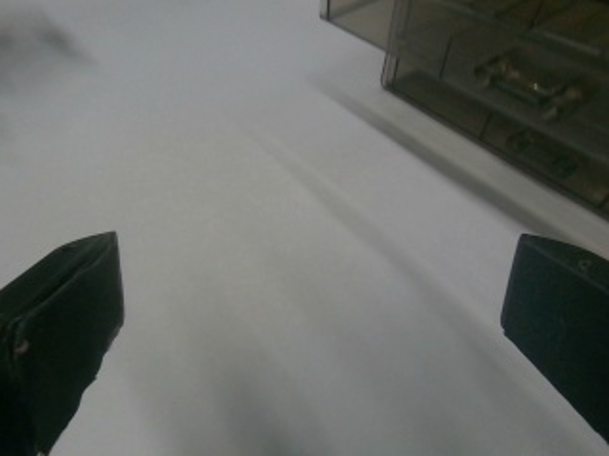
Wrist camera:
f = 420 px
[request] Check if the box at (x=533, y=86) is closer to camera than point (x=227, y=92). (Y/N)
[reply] Y
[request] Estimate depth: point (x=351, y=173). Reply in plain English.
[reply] Measured from the camera, point (x=351, y=173) is 0.243 m away.
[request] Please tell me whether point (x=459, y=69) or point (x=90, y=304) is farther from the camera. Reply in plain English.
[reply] Of the pair point (x=459, y=69) and point (x=90, y=304), the one farther out is point (x=459, y=69).
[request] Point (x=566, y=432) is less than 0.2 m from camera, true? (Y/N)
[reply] Y
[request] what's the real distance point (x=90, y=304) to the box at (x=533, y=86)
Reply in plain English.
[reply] A string stretched from point (x=90, y=304) to the box at (x=533, y=86) would measure 0.154 m.
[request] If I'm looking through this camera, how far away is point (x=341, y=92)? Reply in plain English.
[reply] The range from the camera to point (x=341, y=92) is 0.296 m.
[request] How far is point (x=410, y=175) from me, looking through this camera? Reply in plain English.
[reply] Point (x=410, y=175) has a depth from the camera of 0.242 m.
